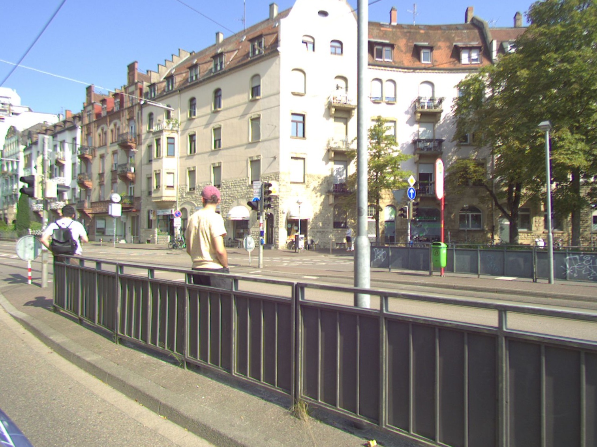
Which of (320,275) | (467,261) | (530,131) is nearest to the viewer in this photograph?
(467,261)

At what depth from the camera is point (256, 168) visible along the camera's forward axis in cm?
3242

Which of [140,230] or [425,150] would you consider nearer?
[425,150]

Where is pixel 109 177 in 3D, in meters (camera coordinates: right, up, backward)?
(-23.25, 5.47, -49.12)

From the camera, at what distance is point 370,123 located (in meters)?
2.66

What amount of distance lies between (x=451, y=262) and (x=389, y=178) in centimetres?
1786

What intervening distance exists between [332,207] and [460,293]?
22.5 m

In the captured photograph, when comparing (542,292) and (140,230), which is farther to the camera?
(140,230)

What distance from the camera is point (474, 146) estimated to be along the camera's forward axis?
28010mm

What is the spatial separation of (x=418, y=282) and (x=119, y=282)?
332 inches

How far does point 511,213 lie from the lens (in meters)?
32.5

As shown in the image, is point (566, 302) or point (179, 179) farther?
point (179, 179)

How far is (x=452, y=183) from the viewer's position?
92.5ft

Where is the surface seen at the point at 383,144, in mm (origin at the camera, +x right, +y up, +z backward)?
(7166, 6386, -32708)

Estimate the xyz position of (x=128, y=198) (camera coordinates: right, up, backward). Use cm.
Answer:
(-1929, 278, -4527)

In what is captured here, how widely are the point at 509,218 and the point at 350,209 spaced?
39.9ft

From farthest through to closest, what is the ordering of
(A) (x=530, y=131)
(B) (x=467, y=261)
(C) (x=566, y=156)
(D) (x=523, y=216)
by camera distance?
(D) (x=523, y=216) > (A) (x=530, y=131) > (C) (x=566, y=156) > (B) (x=467, y=261)

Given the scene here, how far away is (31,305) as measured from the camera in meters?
7.85

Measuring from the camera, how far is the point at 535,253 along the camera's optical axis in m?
18.2

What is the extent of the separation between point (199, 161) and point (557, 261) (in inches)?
1267

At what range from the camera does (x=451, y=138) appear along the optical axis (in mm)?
33160

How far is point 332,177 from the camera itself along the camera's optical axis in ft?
104

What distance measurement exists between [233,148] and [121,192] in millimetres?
20191
